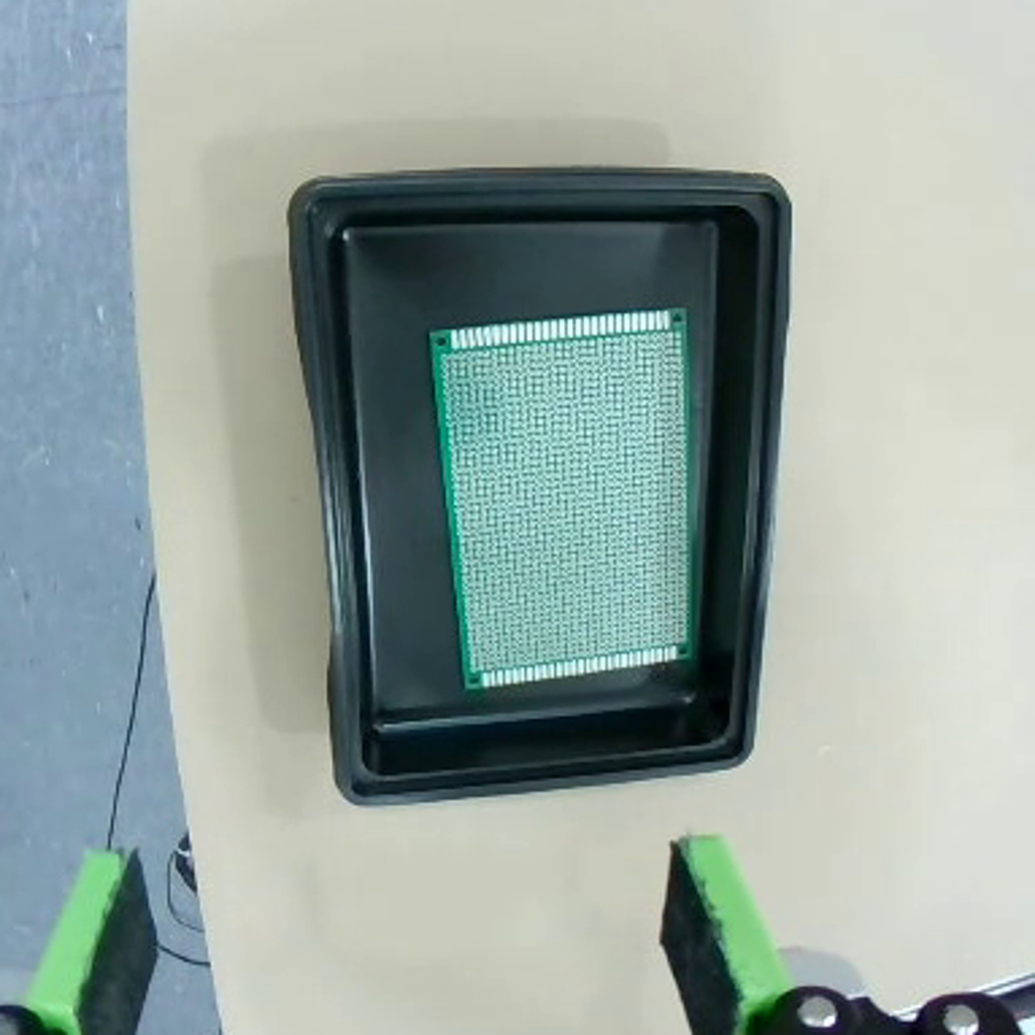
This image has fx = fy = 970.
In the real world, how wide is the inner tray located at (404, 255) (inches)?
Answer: 5.2 inches
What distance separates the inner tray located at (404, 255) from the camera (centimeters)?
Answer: 27.2 centimeters
